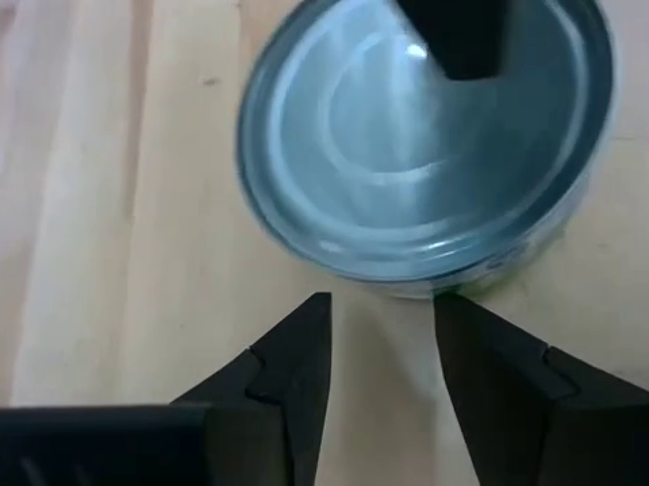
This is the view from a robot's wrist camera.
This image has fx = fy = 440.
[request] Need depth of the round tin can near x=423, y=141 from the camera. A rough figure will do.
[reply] The range from the camera to the round tin can near x=423, y=141 is 11 cm.
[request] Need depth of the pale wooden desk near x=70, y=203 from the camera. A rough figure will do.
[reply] The range from the camera to the pale wooden desk near x=70, y=203 is 19 cm.
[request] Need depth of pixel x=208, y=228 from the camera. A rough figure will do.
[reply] The range from the camera to pixel x=208, y=228 is 16 cm.
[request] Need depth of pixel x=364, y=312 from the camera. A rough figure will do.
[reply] The range from the camera to pixel x=364, y=312 is 13 cm.
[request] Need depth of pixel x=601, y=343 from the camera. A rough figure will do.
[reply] The range from the camera to pixel x=601, y=343 is 10 cm.
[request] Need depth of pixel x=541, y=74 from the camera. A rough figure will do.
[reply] The range from the camera to pixel x=541, y=74 is 10 cm.
